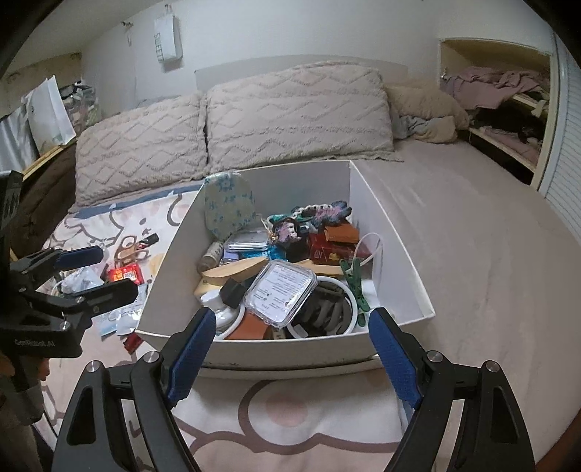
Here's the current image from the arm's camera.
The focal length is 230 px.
3D dist the spot at [373, 234] to the spot at [305, 442]:
27.1cm
camera depth of the spot at [232, 241]:
34.7cm
lens-to-spot at [373, 234] distance:
29.9cm
the spot at [389, 331] vs the spot at [229, 118] farther:
the spot at [229, 118]
camera-to-spot at [416, 326] distance:
15.0cm
estimated 3D distance, the spot at [416, 326] to the spot at [232, 241]:
28.1cm
depth at the spot at [278, 149]:
70.2cm
